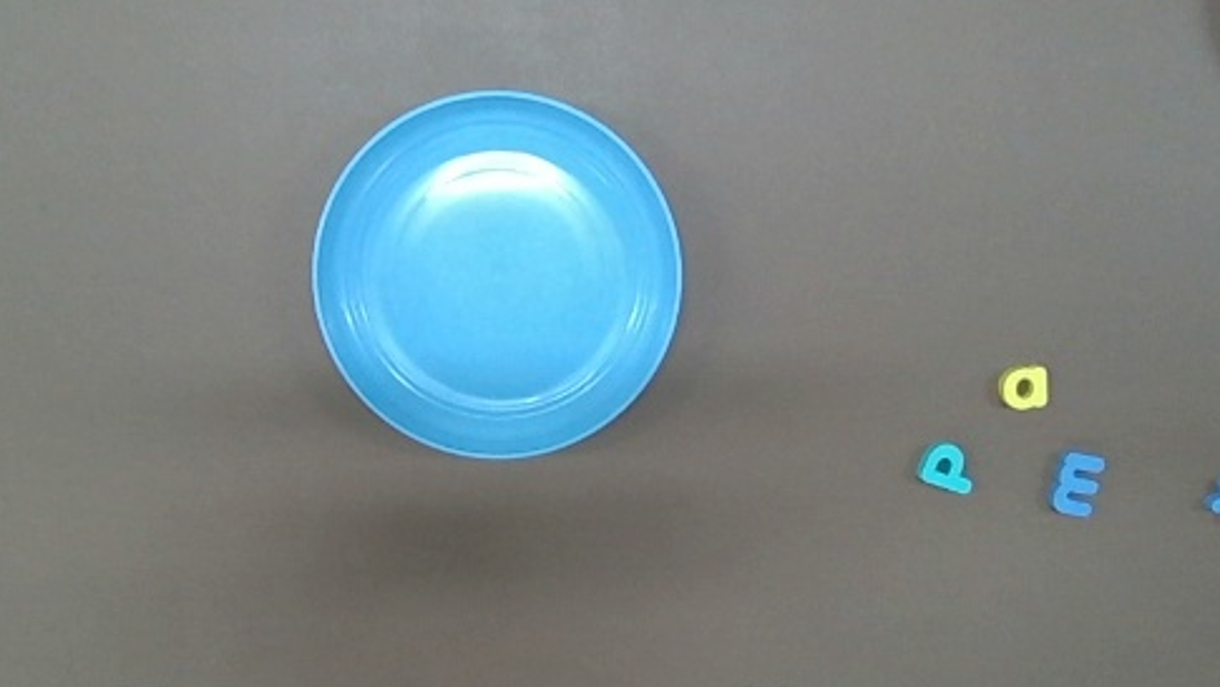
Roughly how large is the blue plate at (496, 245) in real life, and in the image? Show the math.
Actual size ≈ 19.7 cm
Edges: (313, 274), (680, 274)
Apparent size = 680 − 313 = 367 px
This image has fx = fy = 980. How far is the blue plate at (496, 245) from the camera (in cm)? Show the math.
Depth = focal length × actual size / apparent size = 980 × 19.7 / 367 = 52.6 cm
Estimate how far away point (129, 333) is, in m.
0.551
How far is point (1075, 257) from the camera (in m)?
0.548
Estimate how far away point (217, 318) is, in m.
0.550
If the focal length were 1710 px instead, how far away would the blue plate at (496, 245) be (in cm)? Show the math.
Depth = focal length × actual size / apparent size = 1710 × 19.7 / 367 = 91.8 cm
